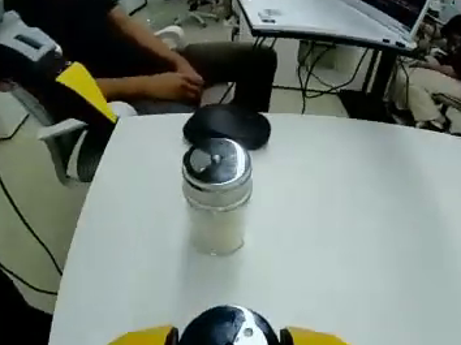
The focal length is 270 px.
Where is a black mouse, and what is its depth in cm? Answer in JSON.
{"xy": [236, 123], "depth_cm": 30.2}
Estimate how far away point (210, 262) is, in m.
0.224
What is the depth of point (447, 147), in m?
0.336
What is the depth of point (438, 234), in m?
0.239
